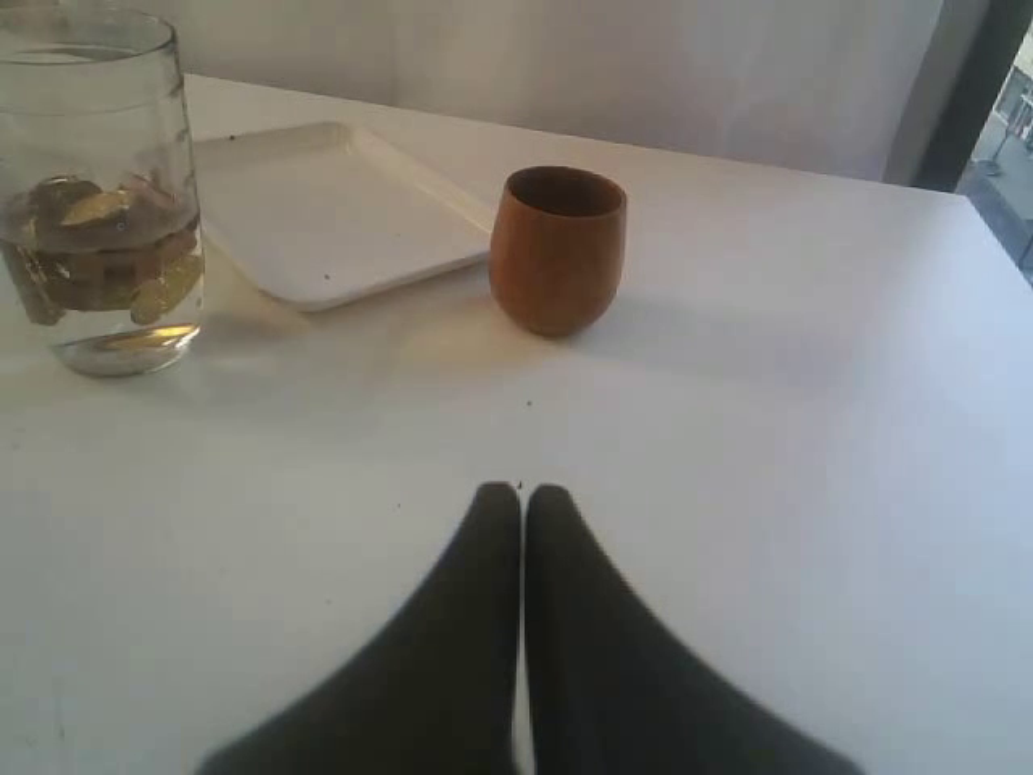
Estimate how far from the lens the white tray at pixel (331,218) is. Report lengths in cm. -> It's about 53.3 cm away.
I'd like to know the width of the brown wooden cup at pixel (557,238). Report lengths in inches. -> It measures about 2.8 in.
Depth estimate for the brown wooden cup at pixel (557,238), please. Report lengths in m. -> 0.398 m from the camera.
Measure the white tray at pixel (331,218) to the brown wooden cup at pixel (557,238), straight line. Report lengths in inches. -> Best guess: 7.9 in.
